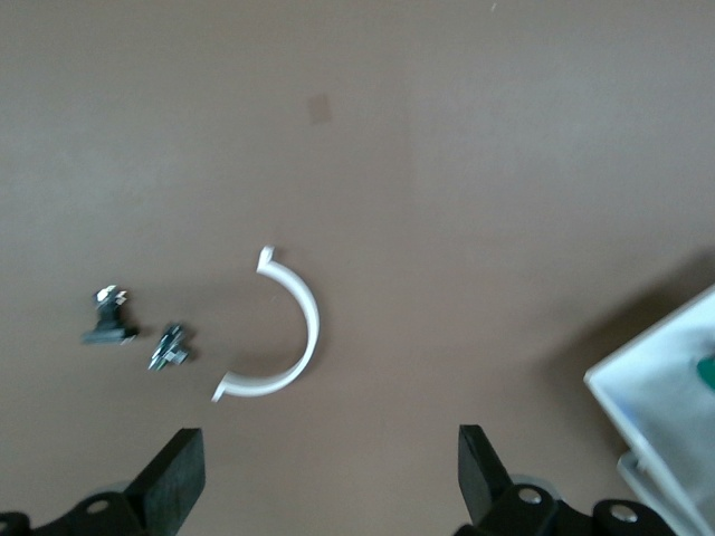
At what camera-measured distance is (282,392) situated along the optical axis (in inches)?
21.22

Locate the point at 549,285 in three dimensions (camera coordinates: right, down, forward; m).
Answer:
(0.223, 0.015, 0.512)

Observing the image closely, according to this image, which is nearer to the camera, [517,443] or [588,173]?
[588,173]

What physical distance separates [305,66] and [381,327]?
0.310 m

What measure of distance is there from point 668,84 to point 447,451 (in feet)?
1.634

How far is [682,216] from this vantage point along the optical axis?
1.629 feet

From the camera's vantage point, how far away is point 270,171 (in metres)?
0.493

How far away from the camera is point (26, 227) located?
50.7 centimetres

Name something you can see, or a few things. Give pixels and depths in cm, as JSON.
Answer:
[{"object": "white curved clip", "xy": [311, 324], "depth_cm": 51.1}]

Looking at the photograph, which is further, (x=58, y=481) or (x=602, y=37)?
(x=58, y=481)

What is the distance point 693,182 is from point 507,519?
0.548m

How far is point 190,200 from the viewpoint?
50.0 centimetres

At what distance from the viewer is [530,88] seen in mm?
475

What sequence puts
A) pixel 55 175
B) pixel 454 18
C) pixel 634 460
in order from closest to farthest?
pixel 454 18 → pixel 55 175 → pixel 634 460

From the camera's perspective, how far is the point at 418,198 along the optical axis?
1.630 ft

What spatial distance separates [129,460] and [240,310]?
0.835 ft

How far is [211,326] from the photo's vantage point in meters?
0.525

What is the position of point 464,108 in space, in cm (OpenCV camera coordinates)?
(11.5, -18.2, 47.9)
